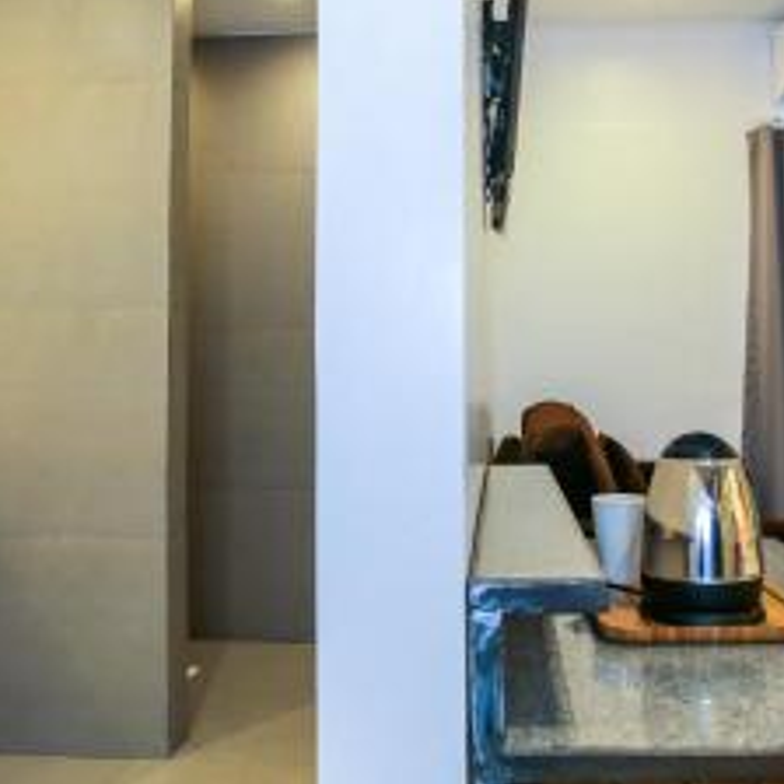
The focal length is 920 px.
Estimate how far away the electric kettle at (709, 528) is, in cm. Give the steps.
Edge pixels: (703, 431), (703, 626)
Real size ≈ 26.5 cm
Size in pixels = 626 - 431 = 195 px
Depth = focal length * real size / size in pixels = 920 * 26.5 / 195 = 125.0 cm
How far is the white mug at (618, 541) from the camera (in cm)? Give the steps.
Edge pixels: (618, 492), (618, 587)
Real size ≈ 15.2 cm
Size in pixels = 587 - 492 = 95 px
Depth = focal length * real size / size in pixels = 920 * 15.2 / 95 = 147.2 cm
